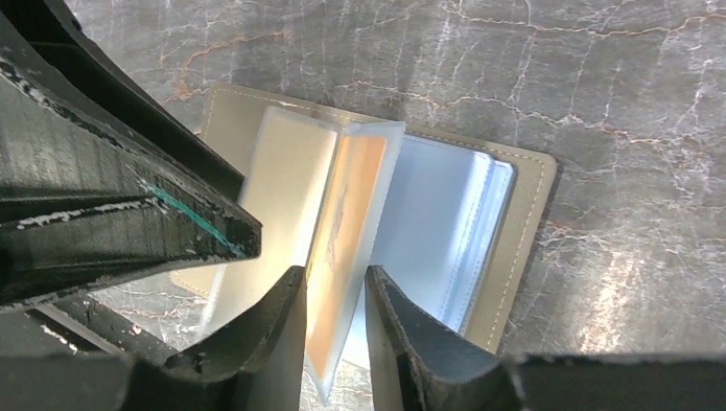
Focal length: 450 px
Say whether the spot at column 85, row 173 sits closer to the lens than the spot at column 554, row 83 does. Answer yes or no. Yes.
Is the spot at column 390, row 83 or the spot at column 78, row 323 the nearer one? The spot at column 390, row 83.
closer to camera: the spot at column 659, row 311 or the spot at column 300, row 172? The spot at column 659, row 311.
Find the distance between the spot at column 349, row 244 and the camera. Give it in cm. About 14.8 centimetres.
Roughly how far is the spot at column 349, row 244 from the spot at column 659, row 311 in the actual scene (cm)? About 10.7 centimetres.
